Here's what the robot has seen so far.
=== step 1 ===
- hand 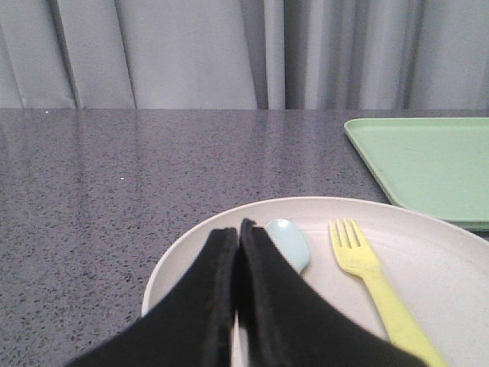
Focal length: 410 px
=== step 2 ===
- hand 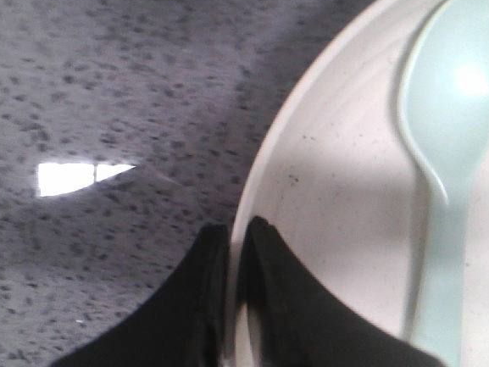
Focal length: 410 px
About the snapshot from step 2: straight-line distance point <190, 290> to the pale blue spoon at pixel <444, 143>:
10.2 cm
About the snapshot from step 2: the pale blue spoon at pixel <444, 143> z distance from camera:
14.0 cm
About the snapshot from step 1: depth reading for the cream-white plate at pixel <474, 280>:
25.0 cm
